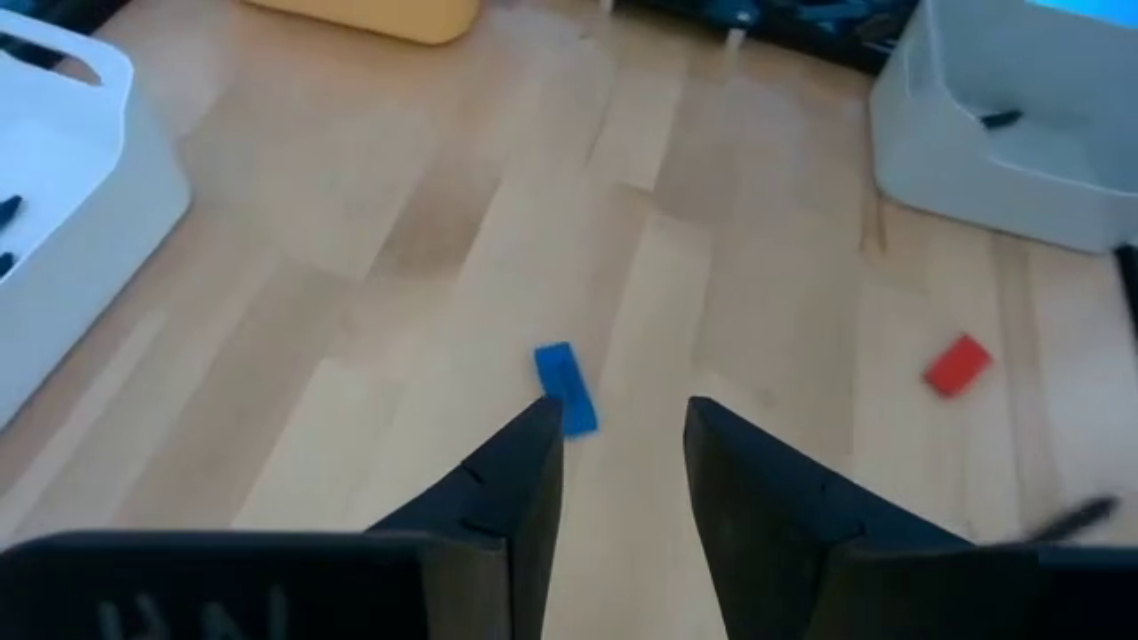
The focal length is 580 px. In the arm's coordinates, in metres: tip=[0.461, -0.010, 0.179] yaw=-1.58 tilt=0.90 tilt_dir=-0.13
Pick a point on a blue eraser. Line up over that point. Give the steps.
Blue eraser: at (559, 372)
Going straight down, the gripper lands at: (539, 569)
Error right in the picture ≈ 0.006 m
Error up in the picture ≈ 0.096 m
Picture right, in the arm's axes = (cos(yaw), sin(yaw)) = (cos(-1.58), sin(-1.58)) = (-0.009, -1.000)
Picture up, in the arm's axes = (-sin(yaw), cos(yaw)) = (1.000, -0.009)
Move = error right × picture right + error up × picture up = 0.006 × (-0.009, -1.000) + 0.096 × (1.000, -0.009) = (0.096, -0.007) m
Target = tip + move = (0.461, -0.010) + (0.096, -0.007) = (0.557, -0.017) m
Length of the move = √(0.096² + (-0.007)²) = 0.096 m
Lined up before moving (within 0.02 m)? 0.096 ≥ 0.02, so no
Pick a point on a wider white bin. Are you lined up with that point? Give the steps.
Wider white bin: at (128, 192)
Going straight down, the gripper lands at: (539, 569)
Error right in the picture ≈ -0.211 m
Error up in the picture ≈ 0.160 m
Picture right, in the arm's axes = (cos(yaw), sin(yaw)) = (cos(-1.58), sin(-1.58)) = (-0.009, -1.000)
Picture up, in the arm's axes = (-sin(yaw), cos(yaw)) = (1.000, -0.009)
Move = error right × picture right + error up × picture up = -0.211 × (-0.009, -1.000) + 0.160 × (1.000, -0.009) = (0.162, 0.210) m
Target = tip + move = (0.461, -0.010) + (0.162, 0.210) = (0.623, 0.200) m
Length of the move = √(0.162² + 0.210²) = 0.265 m
Lined up (within 0.02 m)? 0.265 ≥ 0.02, so no
